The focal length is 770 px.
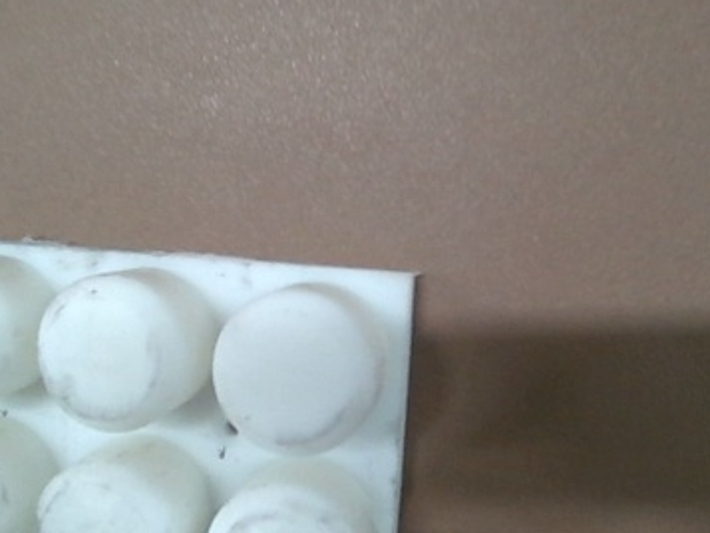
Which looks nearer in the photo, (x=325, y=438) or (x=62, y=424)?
(x=325, y=438)

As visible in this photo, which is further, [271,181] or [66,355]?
[271,181]

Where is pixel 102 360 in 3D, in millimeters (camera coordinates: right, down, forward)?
(-41, 15, 124)

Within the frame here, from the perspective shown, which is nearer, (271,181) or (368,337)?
(368,337)

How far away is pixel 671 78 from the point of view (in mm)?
132

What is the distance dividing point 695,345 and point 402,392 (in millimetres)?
53

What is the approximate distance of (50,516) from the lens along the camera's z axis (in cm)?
13.0

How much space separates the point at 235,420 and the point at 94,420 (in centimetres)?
2.4

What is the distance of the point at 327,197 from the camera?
146 millimetres

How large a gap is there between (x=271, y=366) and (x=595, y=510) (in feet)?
0.22

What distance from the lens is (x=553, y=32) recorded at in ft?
0.44

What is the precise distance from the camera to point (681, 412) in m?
0.14

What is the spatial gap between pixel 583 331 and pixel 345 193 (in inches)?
1.97

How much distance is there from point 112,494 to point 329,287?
0.05 m

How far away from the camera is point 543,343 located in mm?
139

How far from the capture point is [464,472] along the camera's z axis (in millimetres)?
143

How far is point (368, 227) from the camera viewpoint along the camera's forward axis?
0.14m

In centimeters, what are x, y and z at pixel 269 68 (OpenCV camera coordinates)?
(-1.6, -3.8, 14.8)

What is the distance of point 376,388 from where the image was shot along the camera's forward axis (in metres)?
0.12

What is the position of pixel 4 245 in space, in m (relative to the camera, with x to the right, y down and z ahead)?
(-0.068, -0.004, 0.148)

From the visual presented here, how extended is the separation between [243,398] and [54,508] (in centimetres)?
4.0
